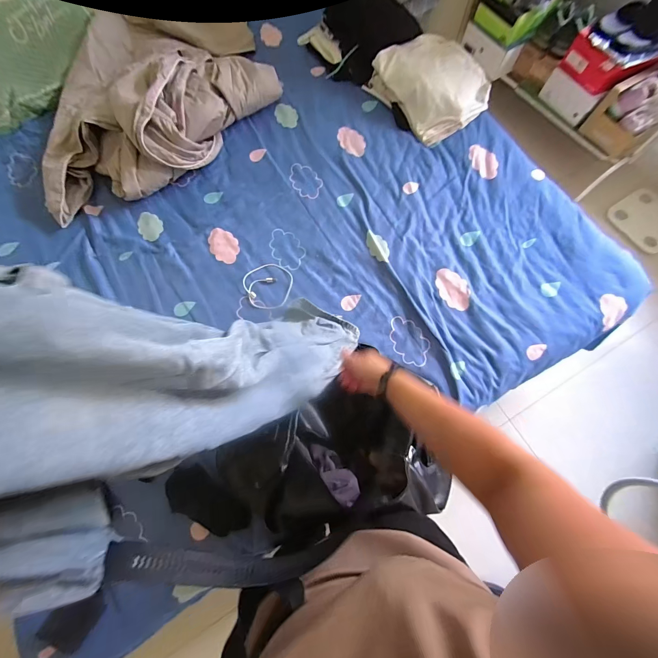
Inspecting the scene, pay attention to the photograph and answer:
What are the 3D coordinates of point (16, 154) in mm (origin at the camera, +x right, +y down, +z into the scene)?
(-1140, -639, 1163)

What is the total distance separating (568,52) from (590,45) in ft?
0.41

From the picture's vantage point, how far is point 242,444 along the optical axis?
705 mm

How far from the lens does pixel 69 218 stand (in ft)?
3.39

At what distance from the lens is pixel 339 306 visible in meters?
0.90

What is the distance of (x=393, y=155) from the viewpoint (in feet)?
3.49

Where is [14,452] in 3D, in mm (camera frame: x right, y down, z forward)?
(-164, 64, 165)

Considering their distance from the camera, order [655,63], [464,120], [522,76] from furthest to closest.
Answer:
1. [522,76]
2. [655,63]
3. [464,120]

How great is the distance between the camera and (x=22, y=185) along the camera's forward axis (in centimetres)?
113.3

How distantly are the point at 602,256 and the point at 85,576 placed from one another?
1274mm

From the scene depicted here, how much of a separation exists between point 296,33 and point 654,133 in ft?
5.08

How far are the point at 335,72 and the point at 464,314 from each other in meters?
1.00

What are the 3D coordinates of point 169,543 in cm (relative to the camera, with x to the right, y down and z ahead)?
(-35.9, 48.5, 71.9)

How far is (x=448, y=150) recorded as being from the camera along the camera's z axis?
105.2cm

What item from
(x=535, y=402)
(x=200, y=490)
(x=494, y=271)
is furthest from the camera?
(x=535, y=402)

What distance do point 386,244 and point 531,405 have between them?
1621mm

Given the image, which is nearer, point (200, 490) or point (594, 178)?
point (200, 490)

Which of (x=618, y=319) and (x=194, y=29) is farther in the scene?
(x=194, y=29)

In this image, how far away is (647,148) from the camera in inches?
56.53

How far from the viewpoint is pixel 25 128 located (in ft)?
3.93

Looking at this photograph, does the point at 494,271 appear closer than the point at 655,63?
Yes

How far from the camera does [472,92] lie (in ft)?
3.42

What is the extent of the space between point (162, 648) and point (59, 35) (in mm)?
2616
